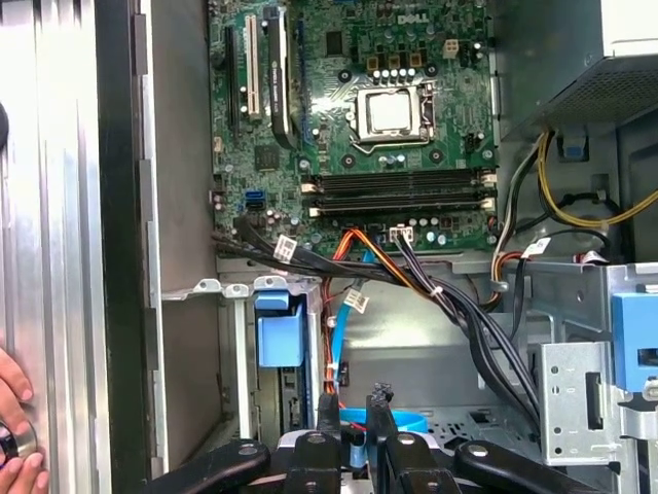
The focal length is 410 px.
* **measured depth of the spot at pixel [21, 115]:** 38.9 cm.
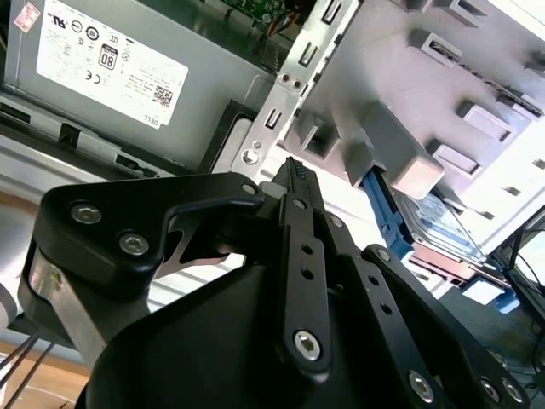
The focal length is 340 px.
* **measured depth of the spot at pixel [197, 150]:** 21.0 cm.
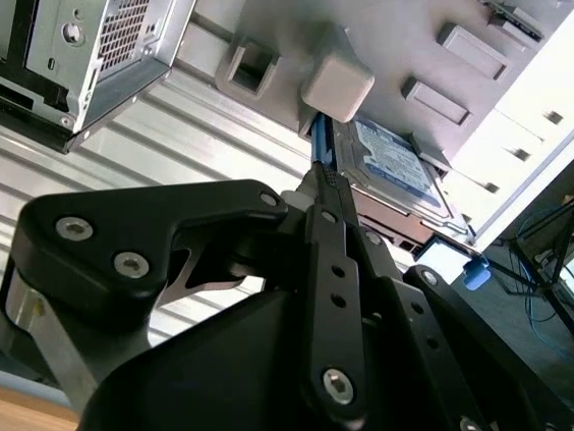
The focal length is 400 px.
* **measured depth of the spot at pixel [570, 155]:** 35.9 cm.
